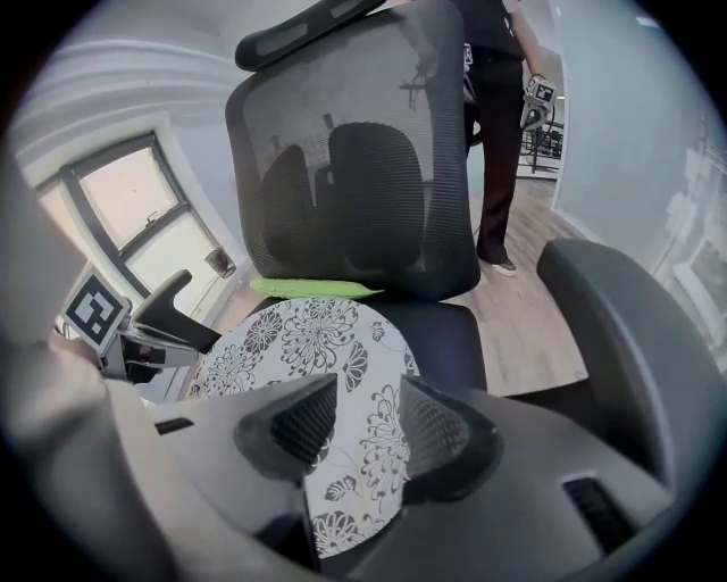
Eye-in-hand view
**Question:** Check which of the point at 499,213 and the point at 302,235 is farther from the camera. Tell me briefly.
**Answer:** The point at 499,213, it's more distant.

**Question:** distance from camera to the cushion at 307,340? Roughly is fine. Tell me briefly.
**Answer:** It's 280mm away.

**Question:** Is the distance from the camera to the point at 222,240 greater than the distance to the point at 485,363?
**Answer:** yes

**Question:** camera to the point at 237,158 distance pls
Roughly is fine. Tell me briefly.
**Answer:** I'd estimate 264mm.

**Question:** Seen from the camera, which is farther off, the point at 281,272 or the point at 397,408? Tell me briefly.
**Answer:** My answer is the point at 281,272.

